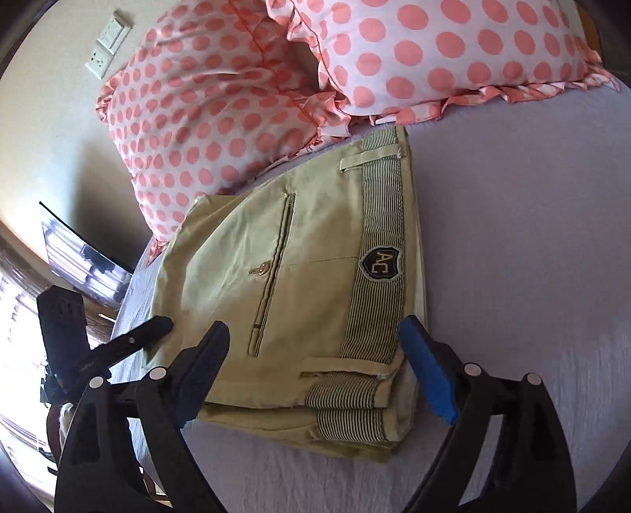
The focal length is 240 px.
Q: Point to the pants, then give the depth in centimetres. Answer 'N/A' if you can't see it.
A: (308, 292), 14.5 cm
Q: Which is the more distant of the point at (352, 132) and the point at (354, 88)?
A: Of the point at (352, 132) and the point at (354, 88), the more remote from the camera is the point at (352, 132).
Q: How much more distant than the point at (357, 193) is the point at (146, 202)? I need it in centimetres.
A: The point at (146, 202) is farther from the camera than the point at (357, 193) by 23.0 cm.
